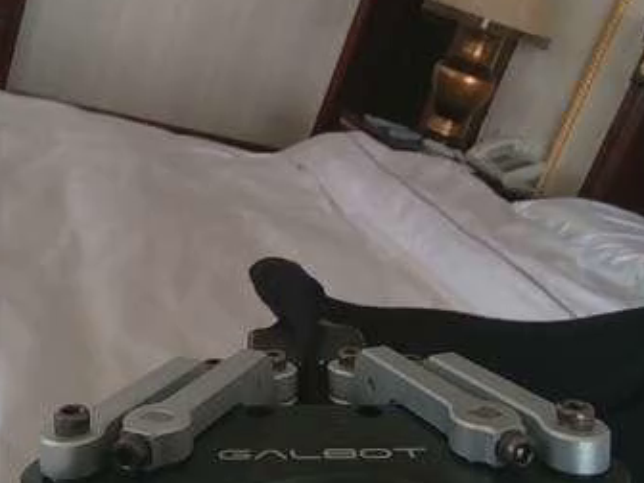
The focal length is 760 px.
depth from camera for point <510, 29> 2.396 m from the camera.
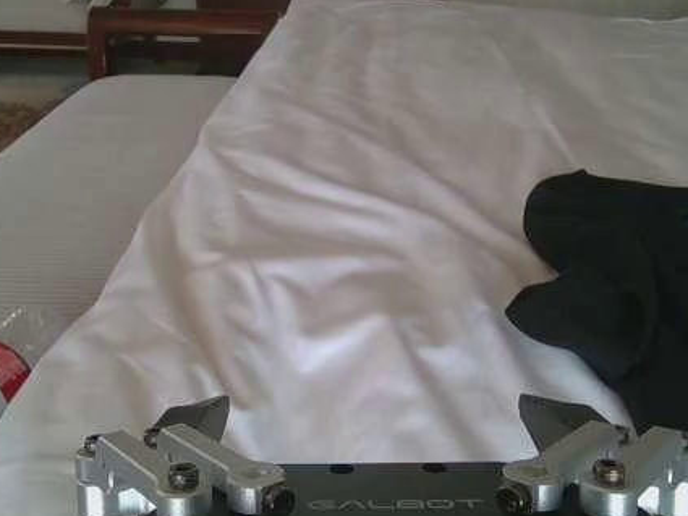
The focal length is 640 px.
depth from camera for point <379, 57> 1.044 m from the camera.
